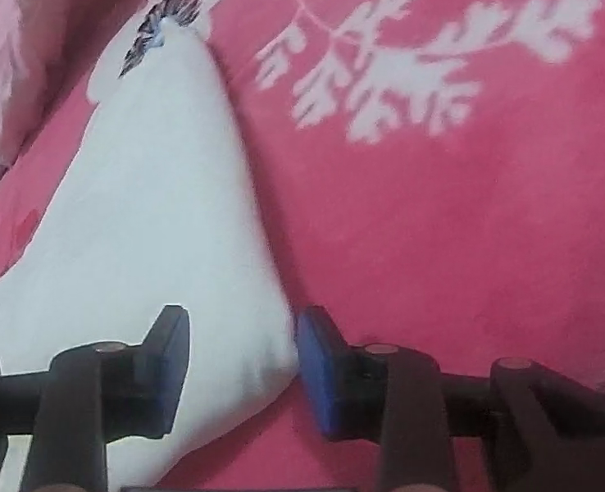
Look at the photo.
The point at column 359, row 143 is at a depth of 0.218m.
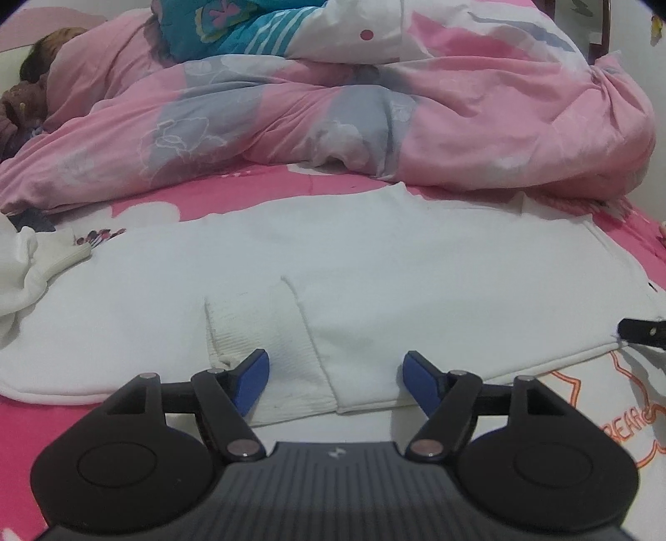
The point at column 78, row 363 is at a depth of 0.134m.
